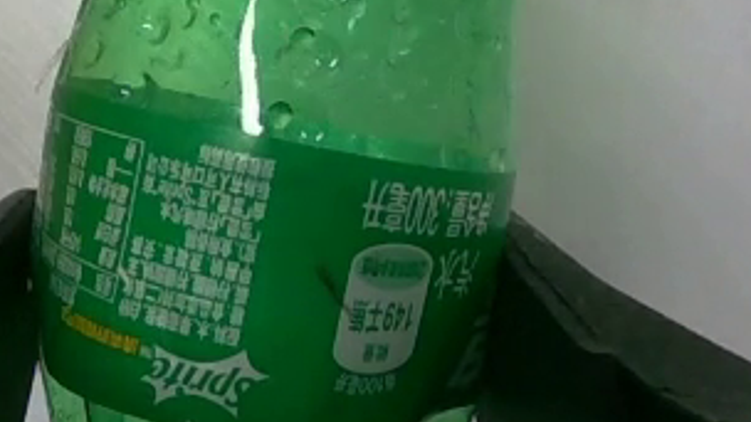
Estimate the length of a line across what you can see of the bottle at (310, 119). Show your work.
Real size ≈ 5.5 cm
Opposite edges: (58, 84), (511, 148)
Apparent size = √((511 − 58)² + (148 − 84)²) = 457 px
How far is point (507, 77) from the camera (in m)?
0.120
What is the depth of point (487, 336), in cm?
12.0
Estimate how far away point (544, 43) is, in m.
0.206
